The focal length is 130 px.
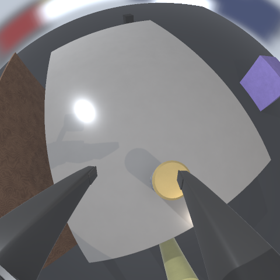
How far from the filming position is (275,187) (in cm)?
74.6

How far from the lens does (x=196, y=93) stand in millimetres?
392

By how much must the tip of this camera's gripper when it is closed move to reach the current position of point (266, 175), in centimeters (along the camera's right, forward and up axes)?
(125.8, 68.0, -32.9)

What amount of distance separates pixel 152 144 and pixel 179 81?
25.0cm

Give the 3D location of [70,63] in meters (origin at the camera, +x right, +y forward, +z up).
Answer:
(-0.340, 0.484, 0.365)

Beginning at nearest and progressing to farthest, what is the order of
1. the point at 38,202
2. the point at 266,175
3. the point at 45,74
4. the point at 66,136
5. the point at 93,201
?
the point at 38,202 < the point at 93,201 < the point at 66,136 < the point at 266,175 < the point at 45,74

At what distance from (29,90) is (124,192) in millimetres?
845

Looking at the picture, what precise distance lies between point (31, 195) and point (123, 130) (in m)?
0.481

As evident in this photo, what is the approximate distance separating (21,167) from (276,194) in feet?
6.618

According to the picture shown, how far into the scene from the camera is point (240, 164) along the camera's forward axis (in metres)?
0.306

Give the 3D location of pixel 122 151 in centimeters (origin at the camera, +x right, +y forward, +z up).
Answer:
(-4.5, 33.7, -3.0)

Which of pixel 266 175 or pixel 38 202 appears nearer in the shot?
pixel 38 202

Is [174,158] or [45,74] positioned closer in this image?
[174,158]

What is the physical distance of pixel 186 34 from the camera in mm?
1546

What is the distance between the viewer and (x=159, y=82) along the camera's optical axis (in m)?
0.409

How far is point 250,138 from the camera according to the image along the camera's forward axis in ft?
1.085

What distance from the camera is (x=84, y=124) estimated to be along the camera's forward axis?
0.368 metres

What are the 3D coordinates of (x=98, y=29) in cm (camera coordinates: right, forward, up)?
(-81.7, 172.7, 209.2)

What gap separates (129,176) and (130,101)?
22.3cm

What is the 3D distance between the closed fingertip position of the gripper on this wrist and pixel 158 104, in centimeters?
29.9

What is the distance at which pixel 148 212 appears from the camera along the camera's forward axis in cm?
28.4

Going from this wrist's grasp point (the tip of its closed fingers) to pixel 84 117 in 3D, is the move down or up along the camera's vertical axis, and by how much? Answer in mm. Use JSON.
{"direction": "up", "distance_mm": 105}

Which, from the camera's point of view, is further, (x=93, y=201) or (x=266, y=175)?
(x=266, y=175)

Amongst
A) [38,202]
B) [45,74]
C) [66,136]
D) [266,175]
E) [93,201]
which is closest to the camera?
[38,202]

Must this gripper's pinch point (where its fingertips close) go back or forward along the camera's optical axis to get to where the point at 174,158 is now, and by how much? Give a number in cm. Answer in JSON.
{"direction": "forward", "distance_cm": 20.1}

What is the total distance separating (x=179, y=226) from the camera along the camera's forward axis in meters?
0.266

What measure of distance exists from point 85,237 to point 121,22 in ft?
9.792
